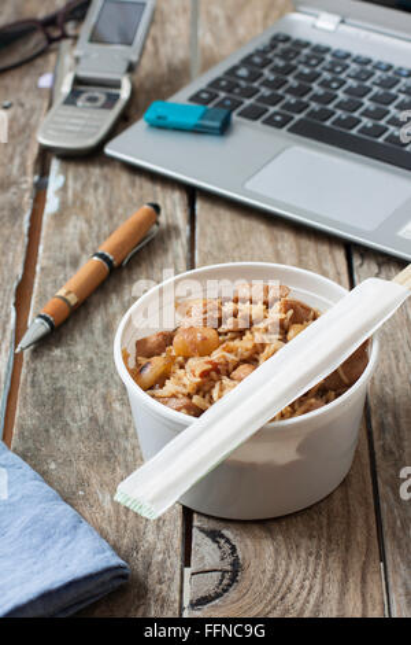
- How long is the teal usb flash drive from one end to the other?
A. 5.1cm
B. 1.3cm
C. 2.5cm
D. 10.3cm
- A
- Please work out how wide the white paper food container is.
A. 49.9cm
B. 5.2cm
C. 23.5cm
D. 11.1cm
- D
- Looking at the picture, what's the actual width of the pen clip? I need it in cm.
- 0.4cm
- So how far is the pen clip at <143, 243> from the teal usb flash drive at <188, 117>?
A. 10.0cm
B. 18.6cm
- A
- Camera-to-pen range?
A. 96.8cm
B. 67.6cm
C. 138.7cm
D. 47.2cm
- B
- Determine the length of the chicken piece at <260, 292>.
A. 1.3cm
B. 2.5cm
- B
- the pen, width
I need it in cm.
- 1.3cm
